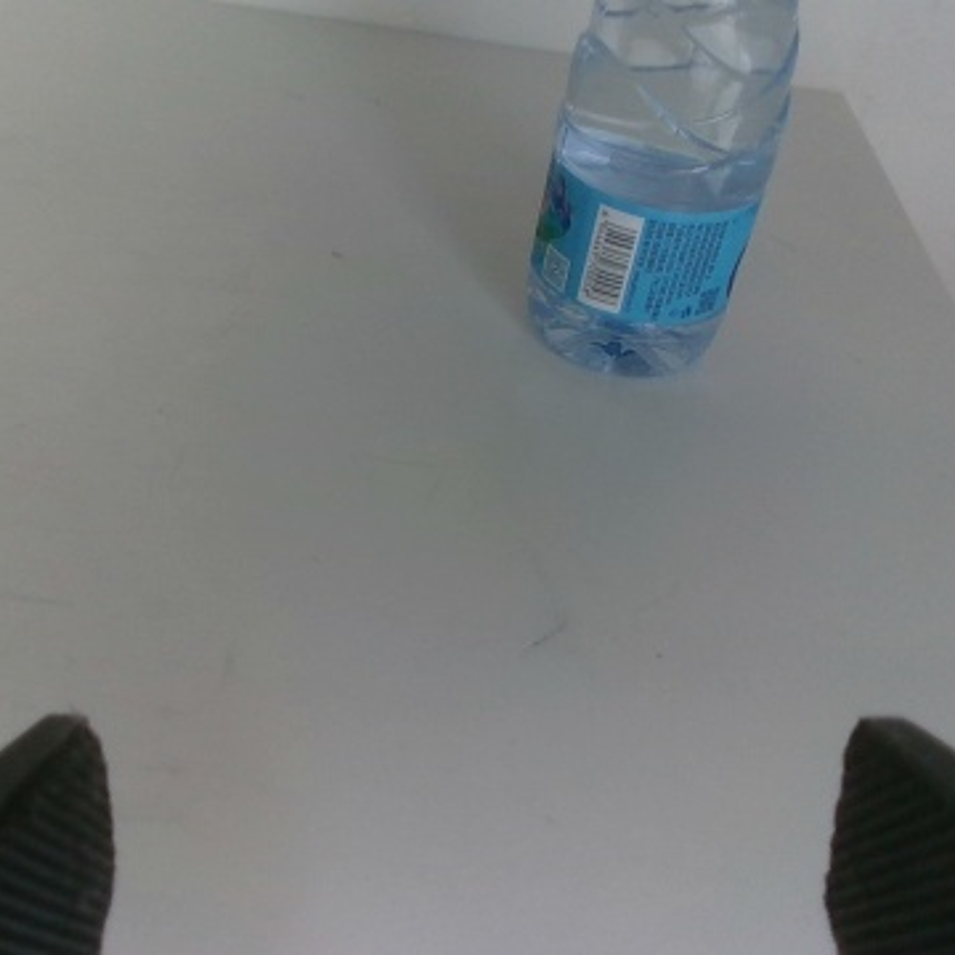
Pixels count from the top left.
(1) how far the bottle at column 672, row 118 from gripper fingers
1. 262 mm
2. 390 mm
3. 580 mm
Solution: 1
